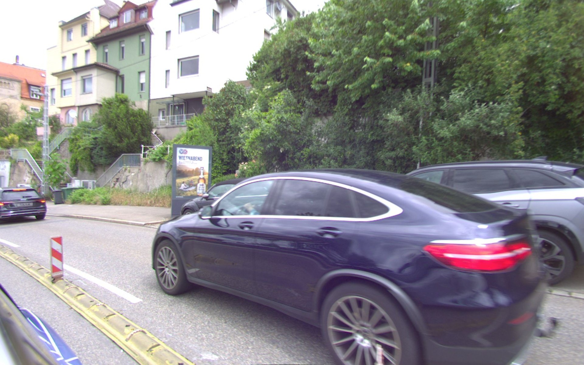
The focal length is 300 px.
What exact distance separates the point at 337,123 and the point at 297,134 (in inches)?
82.4

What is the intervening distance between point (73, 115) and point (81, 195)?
50.8ft

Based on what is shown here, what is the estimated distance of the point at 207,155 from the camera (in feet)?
37.3

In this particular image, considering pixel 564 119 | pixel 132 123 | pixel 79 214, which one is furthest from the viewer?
pixel 132 123

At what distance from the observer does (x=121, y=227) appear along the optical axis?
10.0m

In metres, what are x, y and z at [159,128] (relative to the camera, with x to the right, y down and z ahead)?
(-10.71, -4.31, 25.45)

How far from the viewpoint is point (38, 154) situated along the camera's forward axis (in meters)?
29.1

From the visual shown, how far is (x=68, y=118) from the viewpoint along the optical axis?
3281 cm

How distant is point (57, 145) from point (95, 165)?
9.81 metres

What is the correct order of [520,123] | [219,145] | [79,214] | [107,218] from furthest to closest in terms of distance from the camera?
[219,145] > [79,214] > [107,218] > [520,123]

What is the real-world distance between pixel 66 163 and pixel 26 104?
3924 cm

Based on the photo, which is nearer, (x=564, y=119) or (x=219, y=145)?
(x=564, y=119)

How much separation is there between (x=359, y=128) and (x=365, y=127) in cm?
22

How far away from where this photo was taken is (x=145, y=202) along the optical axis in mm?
16198

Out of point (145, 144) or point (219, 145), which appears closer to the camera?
point (219, 145)

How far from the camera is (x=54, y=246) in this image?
7.36 metres

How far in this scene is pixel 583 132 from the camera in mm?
6936

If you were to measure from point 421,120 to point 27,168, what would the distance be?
31.6 meters

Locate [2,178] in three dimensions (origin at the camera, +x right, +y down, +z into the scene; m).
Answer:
(-26.45, -0.26, 28.15)

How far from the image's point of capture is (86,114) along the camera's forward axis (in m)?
30.9

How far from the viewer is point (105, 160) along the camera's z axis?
22.3 m

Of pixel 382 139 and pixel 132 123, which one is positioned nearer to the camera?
pixel 382 139

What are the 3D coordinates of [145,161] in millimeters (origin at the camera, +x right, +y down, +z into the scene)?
(-8922, -1252, 19127)
